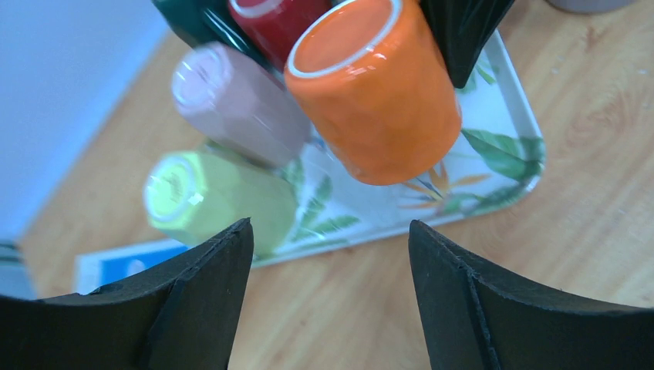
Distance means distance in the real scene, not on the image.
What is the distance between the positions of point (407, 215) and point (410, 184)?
2.7 centimetres

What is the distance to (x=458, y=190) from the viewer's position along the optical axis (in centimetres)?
26.8

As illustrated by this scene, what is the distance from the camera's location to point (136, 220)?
0.420 meters

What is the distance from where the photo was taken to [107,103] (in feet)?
1.702

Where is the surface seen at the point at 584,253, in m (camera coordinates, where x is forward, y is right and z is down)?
(0.227, 0.173, 0.045)

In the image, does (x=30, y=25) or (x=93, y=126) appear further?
(x=93, y=126)

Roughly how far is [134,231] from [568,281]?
0.453 metres

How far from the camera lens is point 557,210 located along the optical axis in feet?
0.788

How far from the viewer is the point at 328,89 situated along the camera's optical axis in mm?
162

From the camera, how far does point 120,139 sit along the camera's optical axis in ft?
1.576

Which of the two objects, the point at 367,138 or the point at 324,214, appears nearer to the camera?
the point at 367,138

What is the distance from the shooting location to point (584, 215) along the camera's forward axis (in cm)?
23.3

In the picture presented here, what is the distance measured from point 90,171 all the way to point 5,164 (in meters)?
0.113

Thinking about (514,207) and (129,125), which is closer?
(514,207)

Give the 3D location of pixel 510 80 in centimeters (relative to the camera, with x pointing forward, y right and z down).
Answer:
(26.2, 14.1, -8.5)

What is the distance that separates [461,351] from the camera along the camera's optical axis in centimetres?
9.1

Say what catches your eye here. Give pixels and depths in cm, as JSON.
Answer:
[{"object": "red mug", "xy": [278, 19], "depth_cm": 28.9}, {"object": "green mug", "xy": [208, 196], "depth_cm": 23.3}, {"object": "pink mug", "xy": [239, 104], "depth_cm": 25.9}]

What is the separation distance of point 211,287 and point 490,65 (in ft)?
0.940
